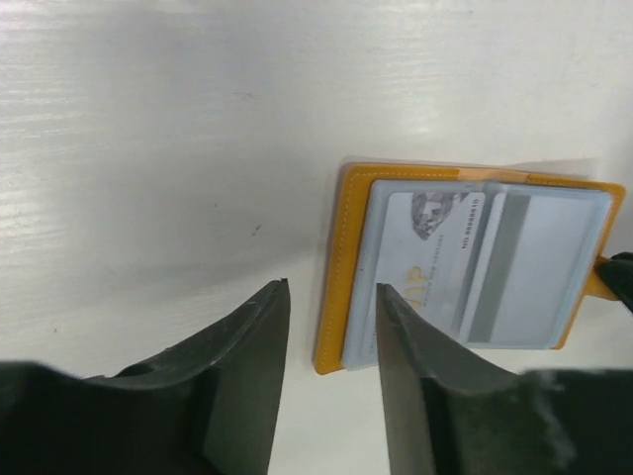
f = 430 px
### Can you tell how far the spot at (x=546, y=88) is from the camera? Answer in centimetres.
19.8

### Can you tell how far the spot at (x=509, y=143) is from the camera? Answer in centimetres.
20.3

### Can you tell how far the spot at (x=449, y=88) is from the camera? Answer in centimetres.
17.9

### Can you tell how far the spot at (x=269, y=225) is from the camera? Answer in centimetres.
17.4

### Can you tell how far the spot at (x=195, y=105) is from the camera? Answer in centimetres.
14.6

### Can you tell how far the spot at (x=376, y=282) is from the camera? Answer in centimetres.
19.5

### Tell me the distance from the viewpoint to the spot at (x=38, y=109). Answer in centimetres.
13.1

